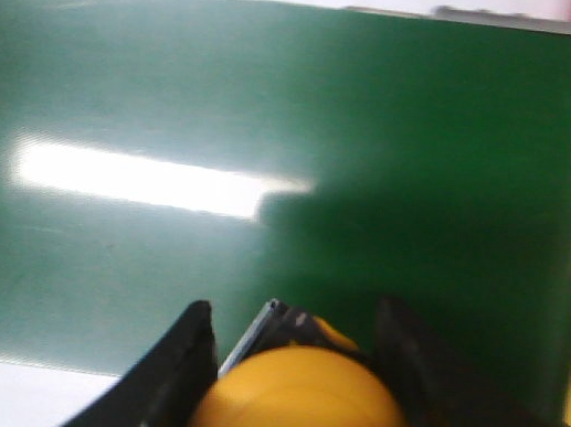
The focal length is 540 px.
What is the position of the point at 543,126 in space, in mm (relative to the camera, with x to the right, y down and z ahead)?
(96, -32, 201)

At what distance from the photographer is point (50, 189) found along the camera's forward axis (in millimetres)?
210

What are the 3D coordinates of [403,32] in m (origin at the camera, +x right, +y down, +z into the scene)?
(0.044, -0.068, 0.202)

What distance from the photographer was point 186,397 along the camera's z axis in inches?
3.37

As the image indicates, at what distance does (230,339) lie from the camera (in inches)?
8.18

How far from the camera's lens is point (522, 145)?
201 mm

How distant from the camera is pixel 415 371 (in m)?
0.09

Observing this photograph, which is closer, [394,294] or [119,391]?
[119,391]

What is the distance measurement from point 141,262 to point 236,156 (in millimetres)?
54

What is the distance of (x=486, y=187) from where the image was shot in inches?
7.97

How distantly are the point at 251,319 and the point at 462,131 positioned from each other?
4.18 inches

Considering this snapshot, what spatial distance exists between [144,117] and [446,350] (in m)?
0.15

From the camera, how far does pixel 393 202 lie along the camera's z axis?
204 millimetres

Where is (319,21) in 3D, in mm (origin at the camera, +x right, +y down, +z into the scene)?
(13, -72, 203)

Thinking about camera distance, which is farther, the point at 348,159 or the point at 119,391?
the point at 348,159

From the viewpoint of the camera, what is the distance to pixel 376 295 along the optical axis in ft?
0.67

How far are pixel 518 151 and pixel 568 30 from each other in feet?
0.16

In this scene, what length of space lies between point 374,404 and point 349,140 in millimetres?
132

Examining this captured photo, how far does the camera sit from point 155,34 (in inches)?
8.13

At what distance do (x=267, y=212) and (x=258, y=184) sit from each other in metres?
0.01
